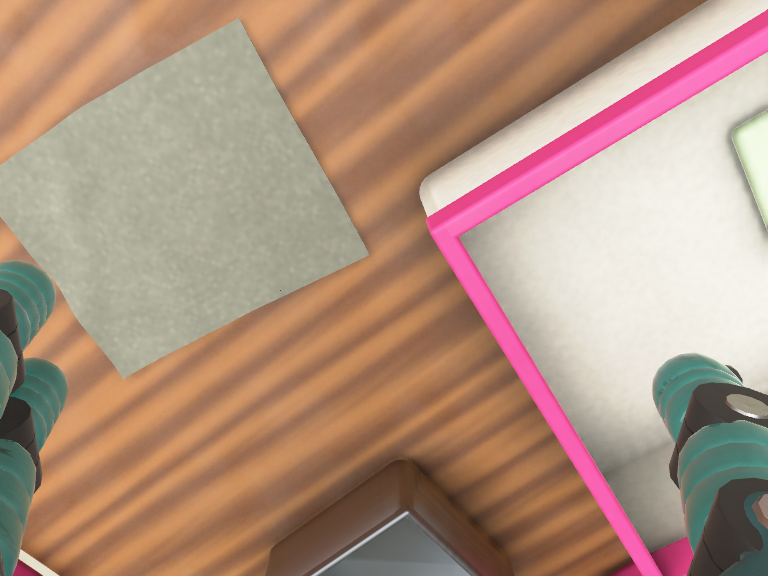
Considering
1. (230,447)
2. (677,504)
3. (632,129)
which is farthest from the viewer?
(230,447)

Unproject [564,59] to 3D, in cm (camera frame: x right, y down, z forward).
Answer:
(8.6, -10.9, 26.9)

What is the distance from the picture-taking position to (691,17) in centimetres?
24.7

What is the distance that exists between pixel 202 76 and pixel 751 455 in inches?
10.31

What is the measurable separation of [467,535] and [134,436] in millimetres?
211

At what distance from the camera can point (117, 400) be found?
33.1 centimetres

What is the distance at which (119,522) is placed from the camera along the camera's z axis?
0.36 m

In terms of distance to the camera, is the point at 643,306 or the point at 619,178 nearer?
the point at 619,178

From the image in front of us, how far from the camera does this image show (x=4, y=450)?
0.318 ft

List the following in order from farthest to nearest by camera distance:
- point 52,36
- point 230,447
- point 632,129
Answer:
point 230,447, point 52,36, point 632,129

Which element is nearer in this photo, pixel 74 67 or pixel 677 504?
pixel 74 67

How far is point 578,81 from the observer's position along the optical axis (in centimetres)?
26.8

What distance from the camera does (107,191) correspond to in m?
0.29

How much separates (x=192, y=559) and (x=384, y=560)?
0.421 feet

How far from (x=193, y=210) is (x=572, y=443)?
214 mm

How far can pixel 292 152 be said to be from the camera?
11.04 inches

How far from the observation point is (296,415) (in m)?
0.34

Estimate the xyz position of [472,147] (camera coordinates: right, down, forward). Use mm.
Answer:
(45, -71, 283)

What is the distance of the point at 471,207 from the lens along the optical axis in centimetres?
20.1

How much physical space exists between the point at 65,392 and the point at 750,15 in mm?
247

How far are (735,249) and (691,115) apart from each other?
79 millimetres

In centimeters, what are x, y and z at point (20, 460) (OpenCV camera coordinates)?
(-6.3, 3.0, 9.8)

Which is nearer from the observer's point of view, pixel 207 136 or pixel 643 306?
pixel 207 136
